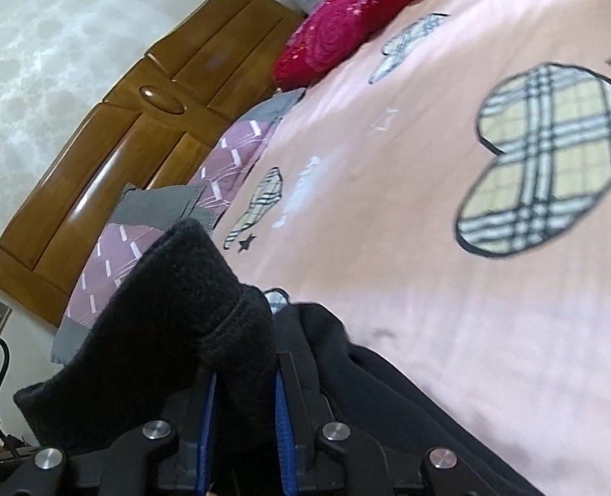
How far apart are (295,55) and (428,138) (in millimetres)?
789

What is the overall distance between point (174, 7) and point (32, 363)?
1.682 metres

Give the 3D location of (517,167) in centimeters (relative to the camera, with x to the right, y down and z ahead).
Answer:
(16.7, -6.3, 23.6)

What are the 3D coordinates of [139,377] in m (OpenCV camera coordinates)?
(-0.061, 0.048, 0.115)

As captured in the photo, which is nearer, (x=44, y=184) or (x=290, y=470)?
(x=290, y=470)

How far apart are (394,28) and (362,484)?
85.8 centimetres

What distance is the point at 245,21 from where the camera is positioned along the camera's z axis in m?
1.458

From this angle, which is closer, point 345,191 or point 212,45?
point 345,191

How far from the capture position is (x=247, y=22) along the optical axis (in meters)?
1.459

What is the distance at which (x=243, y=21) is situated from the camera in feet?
4.767

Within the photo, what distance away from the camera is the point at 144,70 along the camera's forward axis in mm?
1198

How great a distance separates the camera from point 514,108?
0.267 metres

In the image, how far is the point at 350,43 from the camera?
2.673 ft

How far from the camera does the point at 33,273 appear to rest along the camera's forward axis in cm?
89.4

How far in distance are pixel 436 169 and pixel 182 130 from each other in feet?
3.721

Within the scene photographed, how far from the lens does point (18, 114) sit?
0.953 metres

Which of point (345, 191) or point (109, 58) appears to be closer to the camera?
point (345, 191)

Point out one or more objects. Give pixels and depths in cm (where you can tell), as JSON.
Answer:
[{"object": "wooden headboard", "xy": [154, 133], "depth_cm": 117.5}, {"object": "fabric", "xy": [419, 438]}, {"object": "pants", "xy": [188, 306], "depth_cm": 10.8}]
